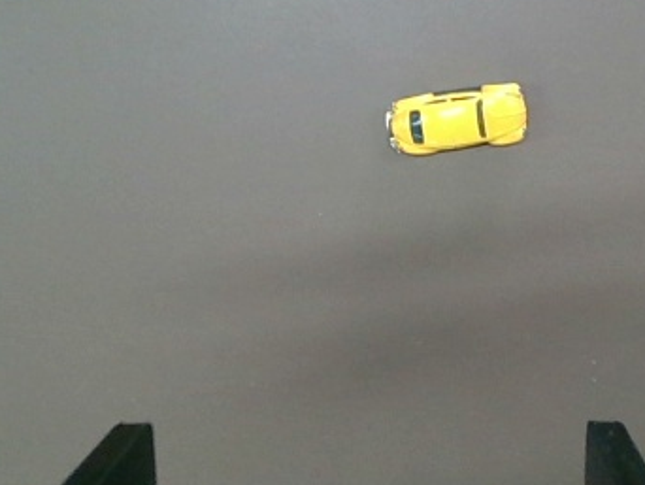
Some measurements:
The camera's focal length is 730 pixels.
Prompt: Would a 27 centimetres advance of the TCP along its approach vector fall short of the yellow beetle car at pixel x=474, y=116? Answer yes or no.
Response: Yes.

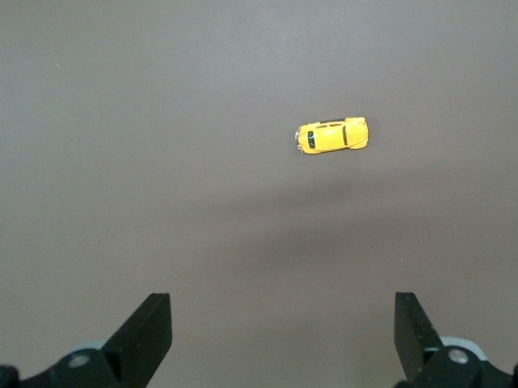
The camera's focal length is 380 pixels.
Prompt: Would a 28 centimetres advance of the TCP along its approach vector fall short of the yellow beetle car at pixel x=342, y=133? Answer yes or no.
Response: Yes.

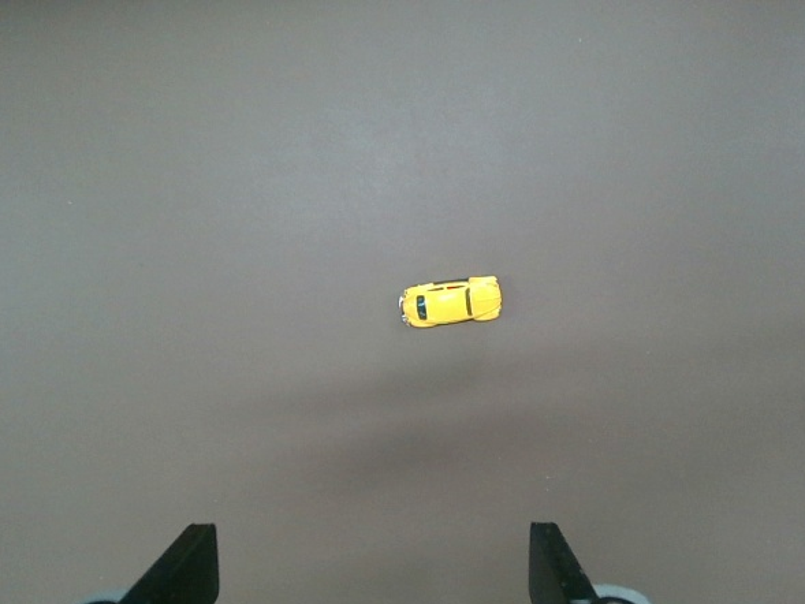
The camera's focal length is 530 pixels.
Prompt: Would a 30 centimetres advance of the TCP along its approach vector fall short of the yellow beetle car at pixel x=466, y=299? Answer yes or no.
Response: Yes.

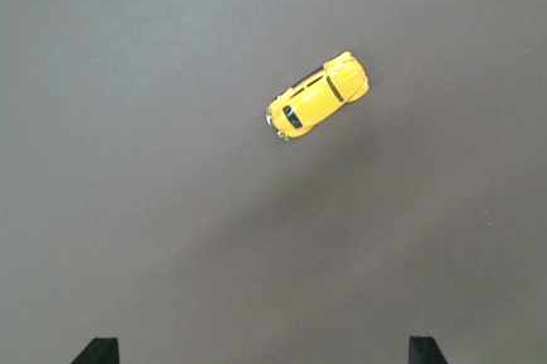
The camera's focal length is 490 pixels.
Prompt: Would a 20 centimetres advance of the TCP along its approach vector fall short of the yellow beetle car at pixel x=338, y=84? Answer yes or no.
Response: Yes.

